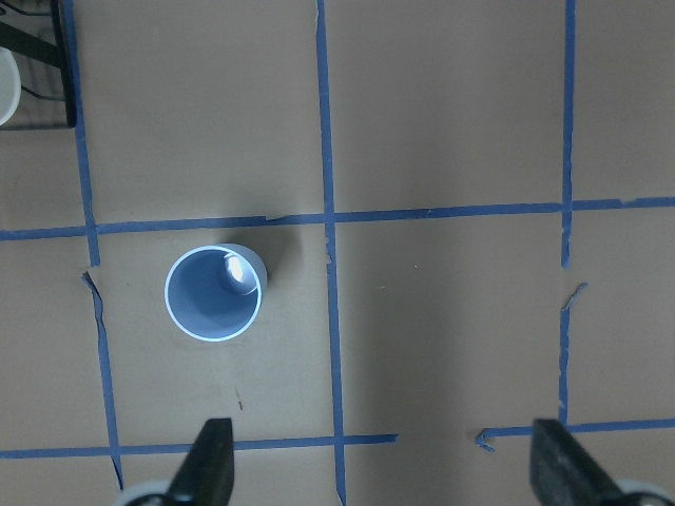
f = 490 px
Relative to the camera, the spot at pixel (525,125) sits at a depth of 48.6 cm.
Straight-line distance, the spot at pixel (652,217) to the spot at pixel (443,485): 35.8 cm.
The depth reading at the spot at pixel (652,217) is 49.9 cm.
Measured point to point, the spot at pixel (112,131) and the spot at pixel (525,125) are 40.9 cm apart.
